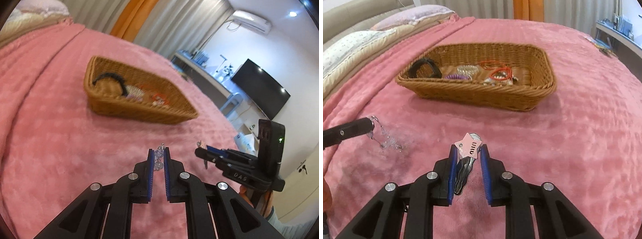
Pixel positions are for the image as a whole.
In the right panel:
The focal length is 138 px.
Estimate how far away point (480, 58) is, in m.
0.32
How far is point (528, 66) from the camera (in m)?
0.28
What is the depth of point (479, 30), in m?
0.66
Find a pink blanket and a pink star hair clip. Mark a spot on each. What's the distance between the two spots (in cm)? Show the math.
Pink blanket: at (581, 139), depth ≈ 15.4 cm
Pink star hair clip: at (469, 148), depth ≈ 11.7 cm
Difference in the image plane ≈ 16.9 cm
Depth difference = 15.4 − 11.7 = 3.7 cm
Total distance = √(difference in the image plane² + depth difference²) = √(16.9² + 3.7²) = 17.3 cm
